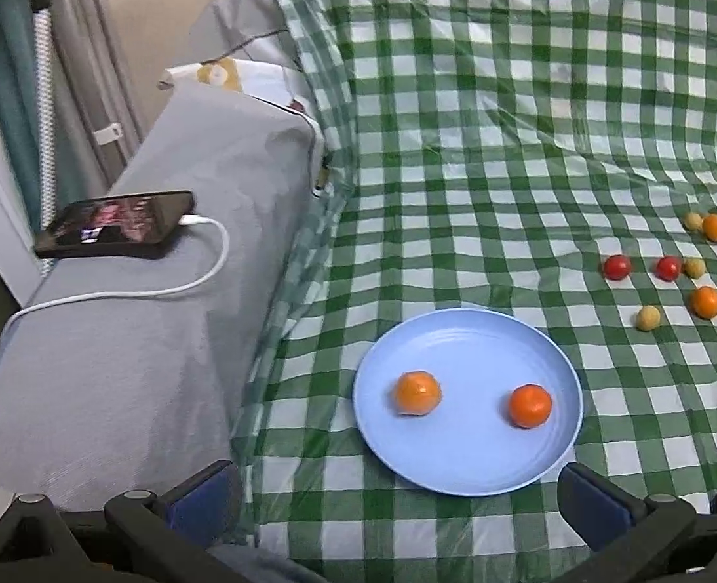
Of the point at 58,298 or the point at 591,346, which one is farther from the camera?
the point at 591,346

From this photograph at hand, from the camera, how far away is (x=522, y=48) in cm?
63.6

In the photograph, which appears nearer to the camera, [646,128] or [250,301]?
[250,301]

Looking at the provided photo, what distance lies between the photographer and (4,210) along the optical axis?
2.786 feet

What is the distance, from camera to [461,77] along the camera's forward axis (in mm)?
663

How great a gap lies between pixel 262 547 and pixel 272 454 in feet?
0.257

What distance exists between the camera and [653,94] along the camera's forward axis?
2.051 feet

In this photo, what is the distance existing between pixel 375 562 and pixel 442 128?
590 mm

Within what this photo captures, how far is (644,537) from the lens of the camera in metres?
0.067

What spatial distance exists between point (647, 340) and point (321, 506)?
1.199 feet

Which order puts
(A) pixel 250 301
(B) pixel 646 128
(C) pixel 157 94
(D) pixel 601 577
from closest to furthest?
(D) pixel 601 577 < (A) pixel 250 301 < (B) pixel 646 128 < (C) pixel 157 94

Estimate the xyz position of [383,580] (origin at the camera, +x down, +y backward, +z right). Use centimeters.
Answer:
(21.5, -31.8, 1.5)

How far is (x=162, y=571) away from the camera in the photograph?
65mm

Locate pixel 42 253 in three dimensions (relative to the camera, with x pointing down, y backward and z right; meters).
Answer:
(-0.043, -0.378, -0.289)

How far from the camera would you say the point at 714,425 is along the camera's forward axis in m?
0.352

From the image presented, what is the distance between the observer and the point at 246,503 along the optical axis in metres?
0.360

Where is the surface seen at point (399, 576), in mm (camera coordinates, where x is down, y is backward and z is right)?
(211, -319, 27)

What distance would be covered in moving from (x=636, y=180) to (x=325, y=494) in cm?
59.7

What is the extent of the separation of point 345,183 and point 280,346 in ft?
0.923

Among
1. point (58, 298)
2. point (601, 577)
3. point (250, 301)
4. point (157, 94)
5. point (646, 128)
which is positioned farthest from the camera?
point (157, 94)

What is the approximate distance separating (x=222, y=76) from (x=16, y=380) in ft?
1.737

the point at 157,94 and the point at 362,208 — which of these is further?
the point at 157,94

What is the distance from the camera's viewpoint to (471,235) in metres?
0.587
